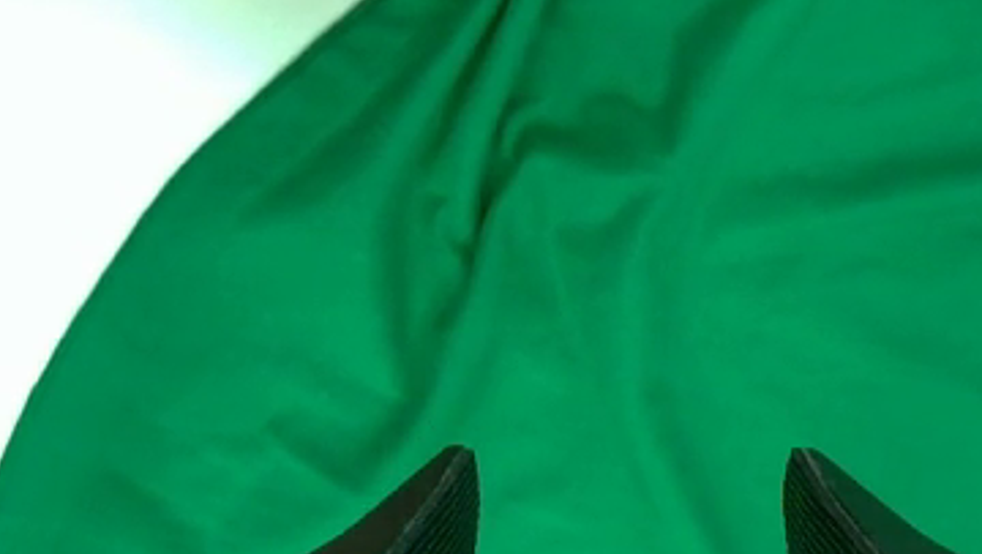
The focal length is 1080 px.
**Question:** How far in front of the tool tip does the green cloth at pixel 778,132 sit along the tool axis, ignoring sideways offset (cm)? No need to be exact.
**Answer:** 18 centimetres

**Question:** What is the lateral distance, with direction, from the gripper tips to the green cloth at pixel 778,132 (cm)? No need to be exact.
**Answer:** right 4 centimetres

